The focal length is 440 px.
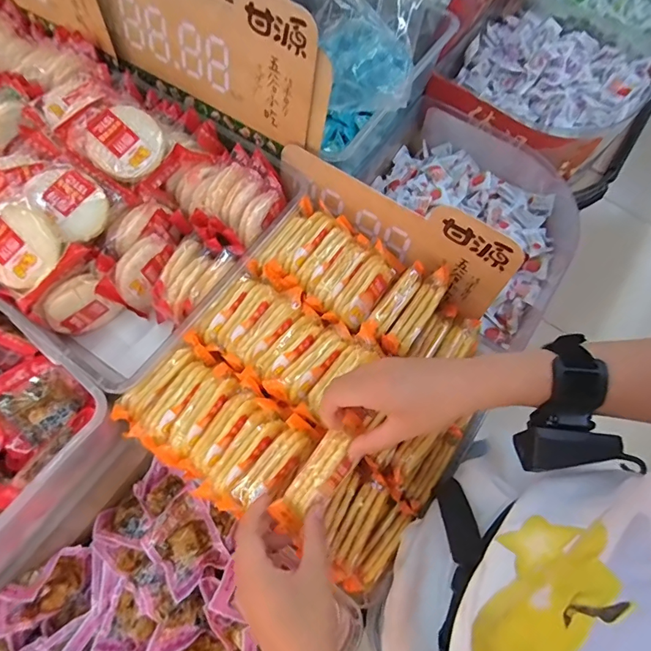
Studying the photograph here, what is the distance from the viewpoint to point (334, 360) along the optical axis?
42.1 centimetres

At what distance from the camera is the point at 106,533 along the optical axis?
1.535 ft

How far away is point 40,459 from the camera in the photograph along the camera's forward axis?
1.290ft

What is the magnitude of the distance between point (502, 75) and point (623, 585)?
31.29 inches

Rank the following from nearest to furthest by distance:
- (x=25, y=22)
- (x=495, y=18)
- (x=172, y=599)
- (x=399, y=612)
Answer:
(x=399, y=612)
(x=172, y=599)
(x=25, y=22)
(x=495, y=18)

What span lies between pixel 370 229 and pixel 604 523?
0.350 metres

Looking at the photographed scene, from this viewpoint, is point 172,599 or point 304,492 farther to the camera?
point 172,599

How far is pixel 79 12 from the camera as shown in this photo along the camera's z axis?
500mm

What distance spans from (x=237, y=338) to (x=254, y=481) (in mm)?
137

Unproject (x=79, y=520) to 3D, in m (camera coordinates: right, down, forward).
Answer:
(-0.276, 0.218, 0.491)

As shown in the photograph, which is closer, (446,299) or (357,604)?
(357,604)

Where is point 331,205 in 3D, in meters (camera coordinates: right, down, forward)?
(0.007, -0.137, 0.498)

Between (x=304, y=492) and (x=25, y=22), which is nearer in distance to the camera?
(x=304, y=492)

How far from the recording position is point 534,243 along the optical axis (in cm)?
60.5

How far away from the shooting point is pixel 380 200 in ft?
1.489

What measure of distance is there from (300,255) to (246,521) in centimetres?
25.6

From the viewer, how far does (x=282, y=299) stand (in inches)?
17.41

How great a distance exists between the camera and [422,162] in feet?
2.288

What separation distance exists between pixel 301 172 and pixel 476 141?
0.323 metres

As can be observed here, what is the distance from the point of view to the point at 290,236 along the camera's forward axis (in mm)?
466

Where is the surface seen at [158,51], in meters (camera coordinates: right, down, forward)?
(-0.191, -0.314, 0.501)

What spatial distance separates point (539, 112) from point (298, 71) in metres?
0.482

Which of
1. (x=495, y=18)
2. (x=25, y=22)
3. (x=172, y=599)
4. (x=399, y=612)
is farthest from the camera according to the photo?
(x=495, y=18)
